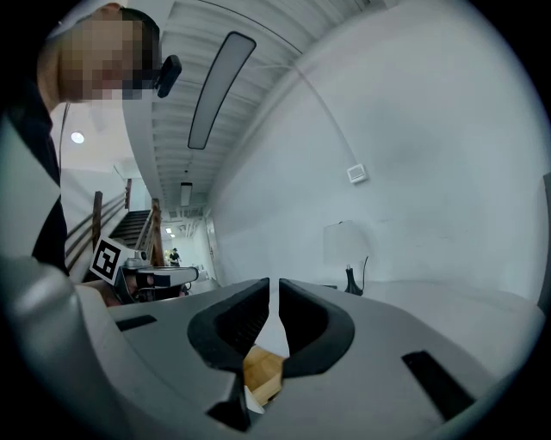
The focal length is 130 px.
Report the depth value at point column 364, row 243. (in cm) 50.6 cm or so.
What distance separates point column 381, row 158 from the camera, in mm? It's about 496 mm away.
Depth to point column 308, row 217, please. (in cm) 89.6 cm from the camera.
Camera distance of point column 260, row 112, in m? That's 1.214 m.
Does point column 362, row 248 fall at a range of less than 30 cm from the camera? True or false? False
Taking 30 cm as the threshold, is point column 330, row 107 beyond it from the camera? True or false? True
